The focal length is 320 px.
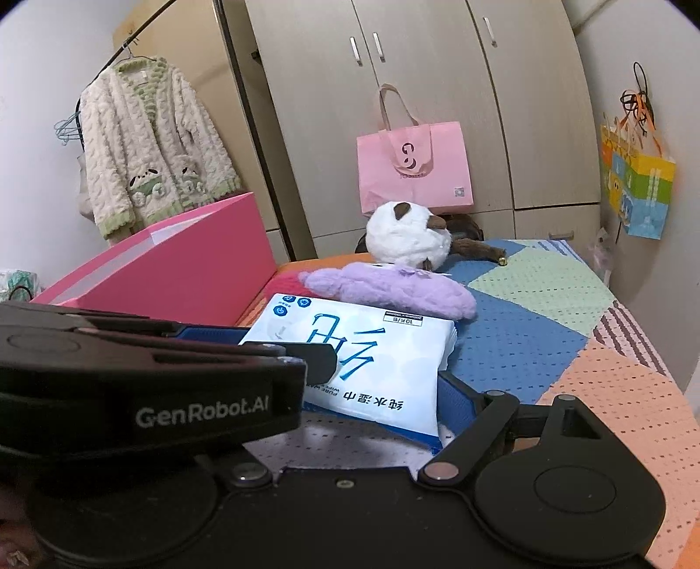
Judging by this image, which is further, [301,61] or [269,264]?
[301,61]

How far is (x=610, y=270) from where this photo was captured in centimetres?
78.9

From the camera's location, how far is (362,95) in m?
0.860

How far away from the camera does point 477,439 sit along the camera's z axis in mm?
67

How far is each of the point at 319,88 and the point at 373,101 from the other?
0.183m

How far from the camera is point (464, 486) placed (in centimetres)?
5.3

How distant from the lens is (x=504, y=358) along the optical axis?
186 millimetres

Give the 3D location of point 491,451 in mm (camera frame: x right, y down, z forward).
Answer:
(34, 34, 65)

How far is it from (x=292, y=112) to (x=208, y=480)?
3.657 feet

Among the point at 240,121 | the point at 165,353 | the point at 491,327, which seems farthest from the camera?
the point at 240,121

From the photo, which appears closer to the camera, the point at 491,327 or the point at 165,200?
the point at 491,327

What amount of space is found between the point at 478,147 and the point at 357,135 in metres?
0.381

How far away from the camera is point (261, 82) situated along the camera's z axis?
112.0 cm

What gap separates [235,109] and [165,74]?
0.326 m

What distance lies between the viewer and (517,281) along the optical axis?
10.31 inches

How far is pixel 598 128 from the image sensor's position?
69.8cm

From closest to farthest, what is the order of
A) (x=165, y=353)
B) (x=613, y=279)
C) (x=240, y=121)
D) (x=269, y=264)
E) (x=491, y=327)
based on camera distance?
(x=165, y=353)
(x=491, y=327)
(x=269, y=264)
(x=613, y=279)
(x=240, y=121)

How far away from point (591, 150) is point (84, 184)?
203.2 centimetres

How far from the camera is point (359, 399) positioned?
137 mm

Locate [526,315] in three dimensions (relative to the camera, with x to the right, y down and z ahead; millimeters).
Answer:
(136, 8, 217)

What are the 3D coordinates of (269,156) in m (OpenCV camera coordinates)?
(-0.293, -0.584, 1.168)

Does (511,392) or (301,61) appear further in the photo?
(301,61)

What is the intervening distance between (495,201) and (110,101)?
1.297m
